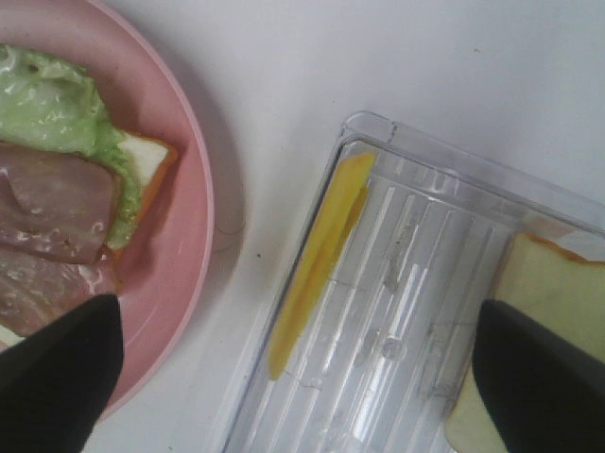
(1) If the gripper's shell got scuffed by the white bread slice at (558, 287), which side, right or left in the camera's view, would the scuff most likely be on?
Solution: right
(2) Suppose the image is mirrored so that its left and right trade places. Is the sandwich at (80, 178) then on the left or right side?
Solution: right
(3) With scissors working up from the picture's bottom, which of the sandwich at (80, 178) or the white bread slice at (558, 287) do they reach first?
Solution: the white bread slice
(4) Seen from the camera, does reaching the green lettuce leaf at (53, 110) from its left put the hand between the white bread slice at (558, 287) and the green lettuce leaf at (53, 110)?
Solution: no
